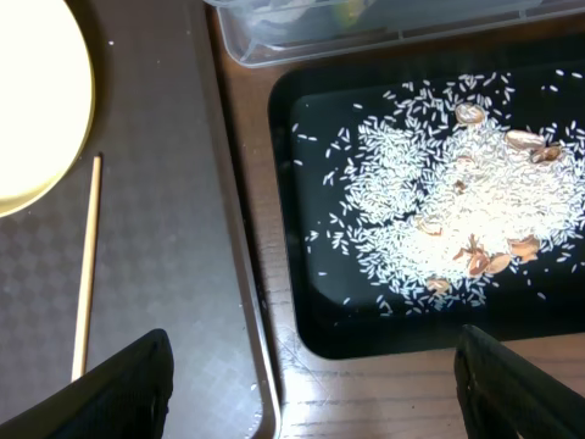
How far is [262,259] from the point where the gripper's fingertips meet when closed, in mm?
200

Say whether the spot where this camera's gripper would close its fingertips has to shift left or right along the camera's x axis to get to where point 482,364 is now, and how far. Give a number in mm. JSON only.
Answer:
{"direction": "right", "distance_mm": 36}

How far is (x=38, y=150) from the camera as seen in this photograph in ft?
0.947

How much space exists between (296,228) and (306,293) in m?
0.048

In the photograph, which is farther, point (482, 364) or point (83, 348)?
point (83, 348)

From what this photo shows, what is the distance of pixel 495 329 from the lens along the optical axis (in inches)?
10.86

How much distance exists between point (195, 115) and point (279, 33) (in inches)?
3.18

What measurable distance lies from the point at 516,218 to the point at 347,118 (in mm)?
139

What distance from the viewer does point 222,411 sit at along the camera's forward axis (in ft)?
1.004

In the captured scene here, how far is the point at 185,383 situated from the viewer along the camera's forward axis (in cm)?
30.5

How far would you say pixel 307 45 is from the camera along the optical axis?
0.885 feet

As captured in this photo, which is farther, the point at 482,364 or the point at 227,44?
the point at 227,44

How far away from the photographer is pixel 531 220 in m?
0.274

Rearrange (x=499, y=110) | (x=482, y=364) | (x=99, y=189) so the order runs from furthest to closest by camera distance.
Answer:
(x=99, y=189)
(x=499, y=110)
(x=482, y=364)

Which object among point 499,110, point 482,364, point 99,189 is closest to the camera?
point 482,364

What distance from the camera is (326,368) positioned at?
0.986 ft

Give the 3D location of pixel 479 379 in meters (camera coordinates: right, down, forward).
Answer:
(0.039, 0.033, 0.081)

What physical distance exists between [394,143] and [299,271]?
0.113 metres

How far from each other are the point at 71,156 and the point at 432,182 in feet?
0.845

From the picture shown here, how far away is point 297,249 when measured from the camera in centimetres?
28.7

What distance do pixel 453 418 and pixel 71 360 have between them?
29.8 cm

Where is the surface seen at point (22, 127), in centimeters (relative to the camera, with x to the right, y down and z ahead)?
(-19.3, -6.6, 28.8)

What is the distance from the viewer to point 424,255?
0.926ft

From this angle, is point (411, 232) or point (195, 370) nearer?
point (411, 232)

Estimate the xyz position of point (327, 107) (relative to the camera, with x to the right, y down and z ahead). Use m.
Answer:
(0.025, -0.078, 0.276)

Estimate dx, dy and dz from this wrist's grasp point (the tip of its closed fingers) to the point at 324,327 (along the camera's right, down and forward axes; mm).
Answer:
(21, 46, 198)

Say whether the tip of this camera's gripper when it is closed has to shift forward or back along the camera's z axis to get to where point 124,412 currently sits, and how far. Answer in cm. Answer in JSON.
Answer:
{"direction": "back", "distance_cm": 2.0}
